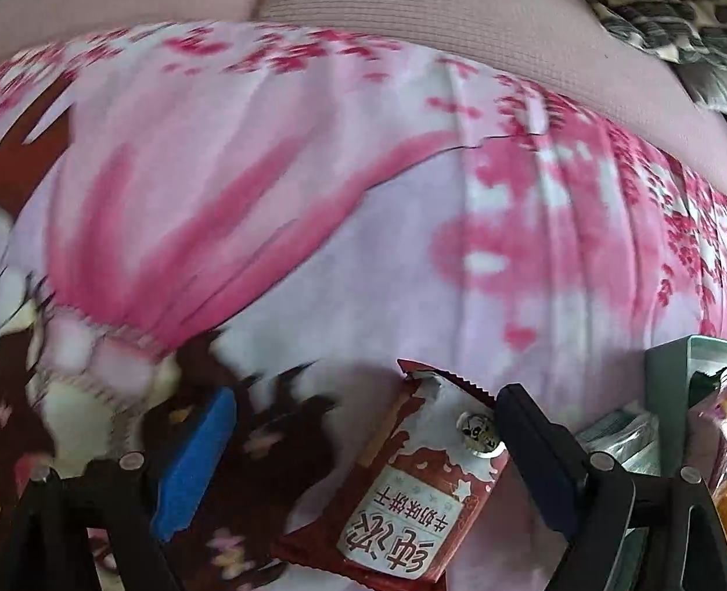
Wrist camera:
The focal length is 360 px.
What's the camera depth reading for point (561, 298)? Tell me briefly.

The camera is 14.5 cm from point (561, 298).

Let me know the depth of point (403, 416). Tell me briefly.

The depth is 10.8 cm.

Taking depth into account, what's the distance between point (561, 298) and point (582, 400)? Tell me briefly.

Roughly 4.7 cm in a straight line.

